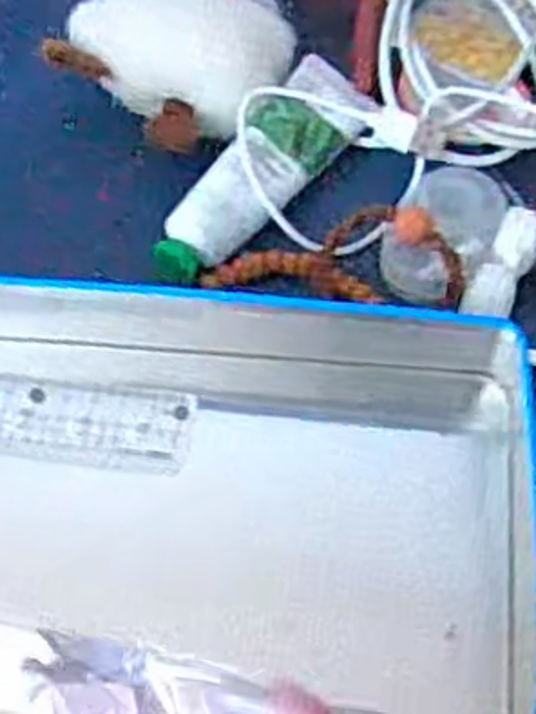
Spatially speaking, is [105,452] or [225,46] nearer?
[105,452]

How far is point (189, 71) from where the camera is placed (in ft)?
1.410

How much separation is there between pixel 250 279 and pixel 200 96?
0.076 meters

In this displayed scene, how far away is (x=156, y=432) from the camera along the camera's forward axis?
0.370m

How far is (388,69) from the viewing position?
0.439m

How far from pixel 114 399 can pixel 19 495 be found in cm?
4.6

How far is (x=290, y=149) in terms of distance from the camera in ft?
1.425

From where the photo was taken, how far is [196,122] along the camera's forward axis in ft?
1.412

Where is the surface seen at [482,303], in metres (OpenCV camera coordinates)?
(0.076, -0.019, 0.383)

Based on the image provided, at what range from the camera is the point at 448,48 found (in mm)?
461

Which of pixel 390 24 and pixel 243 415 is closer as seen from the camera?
pixel 243 415

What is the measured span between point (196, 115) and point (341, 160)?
60mm

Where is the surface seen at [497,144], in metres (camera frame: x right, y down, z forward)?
(0.090, -0.084, 0.433)

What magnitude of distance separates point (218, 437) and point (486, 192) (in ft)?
0.474

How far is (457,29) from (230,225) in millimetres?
143

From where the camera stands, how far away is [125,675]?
8.14 inches

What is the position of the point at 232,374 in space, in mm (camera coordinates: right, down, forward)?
(-12, 6, 379)

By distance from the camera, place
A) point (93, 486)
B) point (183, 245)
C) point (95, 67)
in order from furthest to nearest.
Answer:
1. point (95, 67)
2. point (183, 245)
3. point (93, 486)

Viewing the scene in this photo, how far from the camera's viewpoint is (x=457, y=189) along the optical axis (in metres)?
0.420

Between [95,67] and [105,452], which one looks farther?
[95,67]

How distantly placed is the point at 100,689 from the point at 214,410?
0.172 meters

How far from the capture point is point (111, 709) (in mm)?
208

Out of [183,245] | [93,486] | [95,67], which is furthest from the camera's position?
[95,67]
